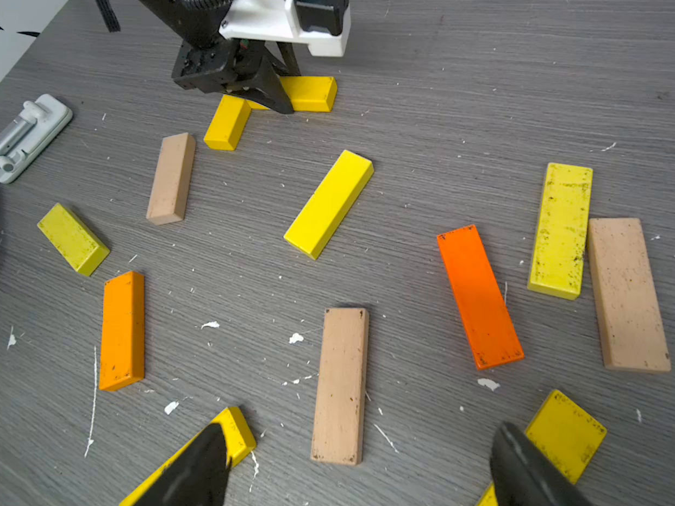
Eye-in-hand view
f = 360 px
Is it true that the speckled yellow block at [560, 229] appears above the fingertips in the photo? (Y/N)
Y.
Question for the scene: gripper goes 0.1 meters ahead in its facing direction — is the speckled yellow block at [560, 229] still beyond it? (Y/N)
Y.
